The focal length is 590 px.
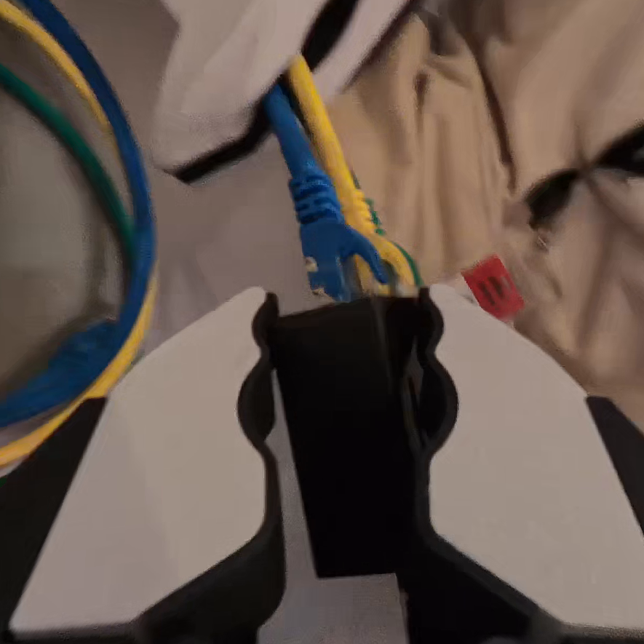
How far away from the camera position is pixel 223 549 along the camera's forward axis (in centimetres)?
6.9

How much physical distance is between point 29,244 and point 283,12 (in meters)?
0.144

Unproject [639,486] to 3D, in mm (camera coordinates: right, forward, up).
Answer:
(42, 75, -22)

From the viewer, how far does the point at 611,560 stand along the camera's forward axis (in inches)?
2.58

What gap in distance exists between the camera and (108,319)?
25.0 centimetres

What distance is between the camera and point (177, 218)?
27.8 cm

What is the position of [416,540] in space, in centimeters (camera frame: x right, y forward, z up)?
(1.3, 7.6, -2.9)

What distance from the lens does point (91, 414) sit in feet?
0.299

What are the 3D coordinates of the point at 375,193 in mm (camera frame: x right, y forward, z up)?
(42, 431, 95)

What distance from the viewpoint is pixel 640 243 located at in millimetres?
487

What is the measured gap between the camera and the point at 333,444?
0.118 metres

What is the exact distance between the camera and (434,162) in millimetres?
483

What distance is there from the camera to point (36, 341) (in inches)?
8.99
